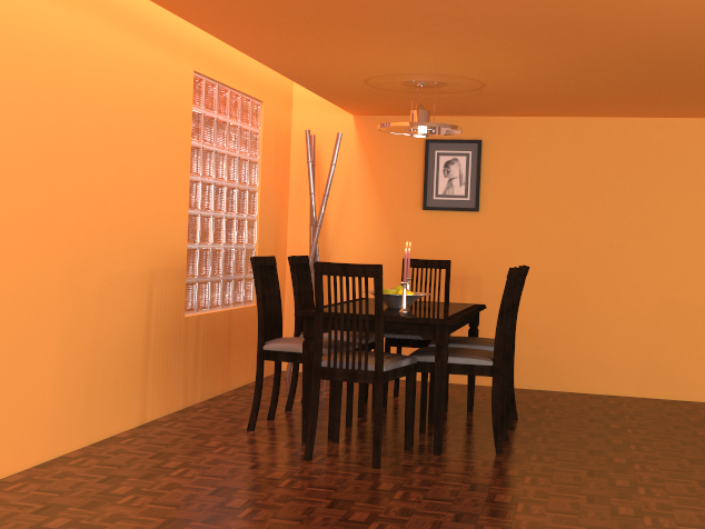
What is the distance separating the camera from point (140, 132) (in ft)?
14.4

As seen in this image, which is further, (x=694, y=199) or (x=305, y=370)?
(x=694, y=199)

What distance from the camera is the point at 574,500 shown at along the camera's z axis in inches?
138

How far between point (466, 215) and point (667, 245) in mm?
1239

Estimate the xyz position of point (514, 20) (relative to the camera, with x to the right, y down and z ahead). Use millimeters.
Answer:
(589, -889, 3591)

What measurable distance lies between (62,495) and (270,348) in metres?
1.39

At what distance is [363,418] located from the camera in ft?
16.3

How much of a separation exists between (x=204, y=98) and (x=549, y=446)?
96.7 inches

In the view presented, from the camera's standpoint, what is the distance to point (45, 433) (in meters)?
3.74

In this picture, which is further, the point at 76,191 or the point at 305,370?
the point at 305,370

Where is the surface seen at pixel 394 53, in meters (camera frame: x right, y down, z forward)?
(0.18, -0.92, 4.31)

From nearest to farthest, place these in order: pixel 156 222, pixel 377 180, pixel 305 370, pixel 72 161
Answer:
pixel 72 161 → pixel 305 370 → pixel 156 222 → pixel 377 180

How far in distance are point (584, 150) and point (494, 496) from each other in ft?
10.4

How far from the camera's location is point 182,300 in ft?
16.2

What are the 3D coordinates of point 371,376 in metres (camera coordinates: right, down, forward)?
(0.08, 0.44, 3.90)

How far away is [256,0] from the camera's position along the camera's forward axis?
343cm

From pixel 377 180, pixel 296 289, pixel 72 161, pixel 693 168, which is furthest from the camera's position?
pixel 377 180

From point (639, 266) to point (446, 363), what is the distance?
2.39 m

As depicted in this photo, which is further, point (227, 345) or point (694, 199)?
point (694, 199)

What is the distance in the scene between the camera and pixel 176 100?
4.76 m

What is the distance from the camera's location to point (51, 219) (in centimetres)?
371

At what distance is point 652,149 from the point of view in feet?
19.8

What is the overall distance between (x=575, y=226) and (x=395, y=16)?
9.57 ft
